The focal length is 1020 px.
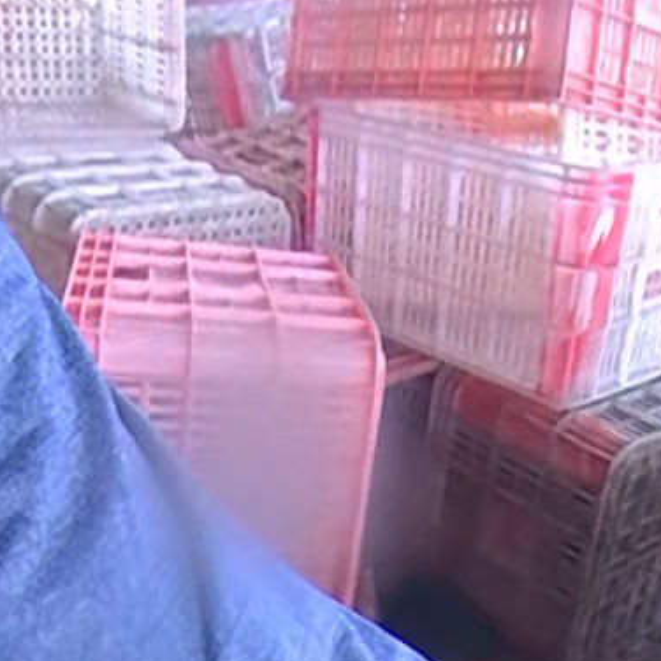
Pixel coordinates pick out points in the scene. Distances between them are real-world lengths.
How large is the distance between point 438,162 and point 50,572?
106.9 cm

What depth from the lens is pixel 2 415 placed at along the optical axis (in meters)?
0.239

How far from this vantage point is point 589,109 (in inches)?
44.55

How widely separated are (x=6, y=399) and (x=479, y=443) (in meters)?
1.097

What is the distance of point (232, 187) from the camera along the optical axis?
143.1cm

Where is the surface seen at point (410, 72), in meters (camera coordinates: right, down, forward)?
(0.100, -0.318, 1.270)

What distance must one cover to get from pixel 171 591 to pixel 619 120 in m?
1.078

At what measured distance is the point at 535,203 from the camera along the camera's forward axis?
3.740ft

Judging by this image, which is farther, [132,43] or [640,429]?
[132,43]

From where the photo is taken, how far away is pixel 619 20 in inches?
44.68

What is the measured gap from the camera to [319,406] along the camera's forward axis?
0.996 m

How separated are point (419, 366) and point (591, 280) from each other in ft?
1.048

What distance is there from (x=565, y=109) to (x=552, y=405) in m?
0.344

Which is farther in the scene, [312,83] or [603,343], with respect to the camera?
[312,83]

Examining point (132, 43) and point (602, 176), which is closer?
point (602, 176)

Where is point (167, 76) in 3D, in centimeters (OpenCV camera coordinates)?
(-24.7, -38.8, 161.1)

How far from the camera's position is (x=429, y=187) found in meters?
1.279

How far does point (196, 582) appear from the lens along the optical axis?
24.8cm

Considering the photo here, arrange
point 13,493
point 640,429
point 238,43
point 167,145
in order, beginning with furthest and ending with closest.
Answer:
1. point 238,43
2. point 167,145
3. point 640,429
4. point 13,493

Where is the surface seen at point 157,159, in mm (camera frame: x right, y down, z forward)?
(-256, -254, 1561)

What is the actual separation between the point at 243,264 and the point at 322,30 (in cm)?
42.6

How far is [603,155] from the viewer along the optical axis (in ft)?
3.920

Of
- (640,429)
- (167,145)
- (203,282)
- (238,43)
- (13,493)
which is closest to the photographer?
(13,493)
